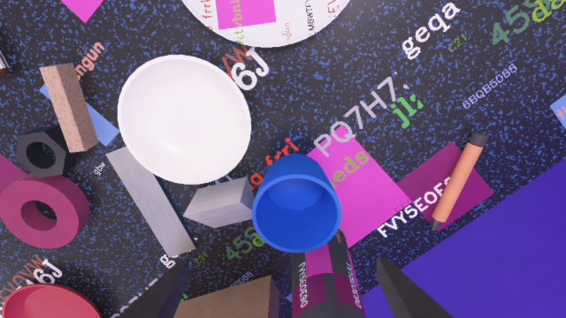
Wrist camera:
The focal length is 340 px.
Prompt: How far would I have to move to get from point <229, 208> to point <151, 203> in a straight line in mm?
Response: 87 mm

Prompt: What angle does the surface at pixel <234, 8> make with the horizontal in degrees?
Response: 0 deg

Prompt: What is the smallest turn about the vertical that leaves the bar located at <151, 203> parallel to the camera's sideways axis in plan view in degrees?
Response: 69 deg

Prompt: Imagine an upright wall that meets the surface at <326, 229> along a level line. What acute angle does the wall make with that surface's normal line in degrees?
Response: 84 deg

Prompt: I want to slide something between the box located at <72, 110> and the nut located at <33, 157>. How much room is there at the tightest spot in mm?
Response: 4 mm

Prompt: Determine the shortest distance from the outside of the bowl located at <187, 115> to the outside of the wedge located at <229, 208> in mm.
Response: 13 mm

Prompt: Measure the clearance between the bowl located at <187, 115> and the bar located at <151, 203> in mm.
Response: 12 mm

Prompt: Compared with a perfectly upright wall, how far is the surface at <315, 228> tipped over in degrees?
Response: 6 deg

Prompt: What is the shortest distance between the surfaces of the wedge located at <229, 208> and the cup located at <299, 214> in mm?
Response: 9 mm

